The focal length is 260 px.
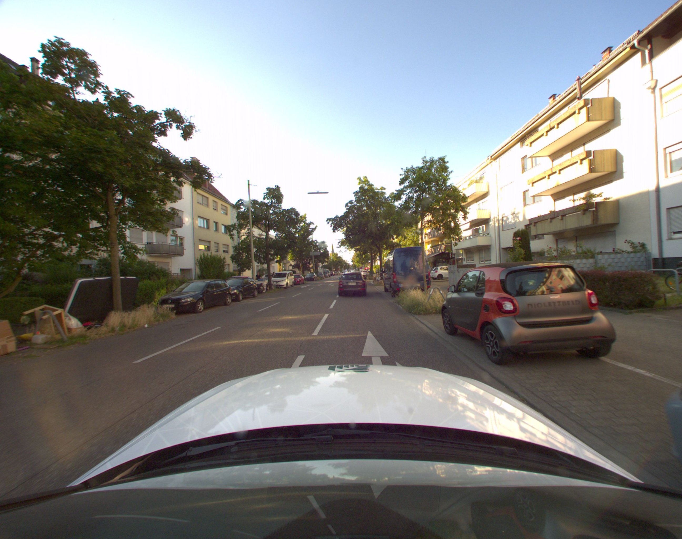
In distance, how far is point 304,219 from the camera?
38.9m

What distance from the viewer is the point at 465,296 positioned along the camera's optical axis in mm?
4897

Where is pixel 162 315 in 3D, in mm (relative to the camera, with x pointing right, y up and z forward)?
(-7272, -1872, 10141)

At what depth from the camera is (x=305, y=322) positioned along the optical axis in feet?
25.2

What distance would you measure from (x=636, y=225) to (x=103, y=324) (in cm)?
2360

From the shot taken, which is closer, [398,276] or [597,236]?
[398,276]

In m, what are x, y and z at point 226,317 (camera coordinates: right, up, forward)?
(-4.64, -1.88, 9.93)

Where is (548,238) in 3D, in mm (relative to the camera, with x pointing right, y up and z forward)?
(14884, 2133, 18741)

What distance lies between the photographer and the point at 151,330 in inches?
327

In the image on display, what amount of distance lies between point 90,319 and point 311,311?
23.3 feet

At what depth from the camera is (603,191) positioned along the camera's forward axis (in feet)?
48.0

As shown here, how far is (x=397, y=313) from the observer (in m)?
9.17

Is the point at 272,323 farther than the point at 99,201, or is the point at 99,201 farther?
the point at 99,201

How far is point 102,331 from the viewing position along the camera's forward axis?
7.76m

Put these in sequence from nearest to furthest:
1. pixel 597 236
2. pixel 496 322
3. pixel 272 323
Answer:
1. pixel 496 322
2. pixel 272 323
3. pixel 597 236

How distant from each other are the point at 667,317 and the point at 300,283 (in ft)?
104

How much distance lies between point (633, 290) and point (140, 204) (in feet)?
51.3

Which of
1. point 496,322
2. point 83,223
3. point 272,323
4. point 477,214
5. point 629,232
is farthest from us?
point 477,214

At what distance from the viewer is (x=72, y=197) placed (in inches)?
360

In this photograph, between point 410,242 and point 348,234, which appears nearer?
point 348,234

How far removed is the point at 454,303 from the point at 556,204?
731 inches

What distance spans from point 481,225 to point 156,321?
29581mm

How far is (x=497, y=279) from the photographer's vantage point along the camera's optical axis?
410 centimetres
